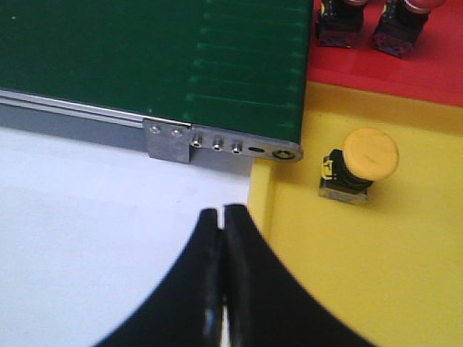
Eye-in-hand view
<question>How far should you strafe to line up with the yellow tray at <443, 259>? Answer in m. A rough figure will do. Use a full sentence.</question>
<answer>The left/right gap between the gripper fingers and the yellow tray at <443, 259> measures 0.17 m to the right.</answer>
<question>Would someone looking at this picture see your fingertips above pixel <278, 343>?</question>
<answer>Yes.</answer>
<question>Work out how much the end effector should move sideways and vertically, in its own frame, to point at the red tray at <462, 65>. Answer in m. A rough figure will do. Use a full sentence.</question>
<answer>To center the red tray at <462, 65> on the tool axis, the gripper moves 0.23 m to the right and 0.03 m down.</answer>
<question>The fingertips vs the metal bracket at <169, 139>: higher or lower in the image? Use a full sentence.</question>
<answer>The fingertips are lower in the image.</answer>
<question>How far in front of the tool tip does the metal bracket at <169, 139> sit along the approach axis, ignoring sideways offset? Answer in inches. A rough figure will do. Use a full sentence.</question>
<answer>Looking down the gripper's axis, the fingertips are behind the metal bracket at <169, 139> by 8 in.</answer>
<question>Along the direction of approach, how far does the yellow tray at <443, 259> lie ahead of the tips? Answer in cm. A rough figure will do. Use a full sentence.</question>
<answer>The forward offset of the yellow tray at <443, 259> from the gripper's fingertips along the tool axis is 19 cm.</answer>
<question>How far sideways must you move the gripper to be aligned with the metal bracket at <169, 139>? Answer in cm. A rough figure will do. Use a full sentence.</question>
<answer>The off-center distance of the metal bracket at <169, 139> from the gripper centerline is 4 cm to the left.</answer>
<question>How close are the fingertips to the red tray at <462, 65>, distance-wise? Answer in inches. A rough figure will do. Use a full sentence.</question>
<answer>The straight-line distance between the gripper tips and the red tray at <462, 65> is 16 in.</answer>
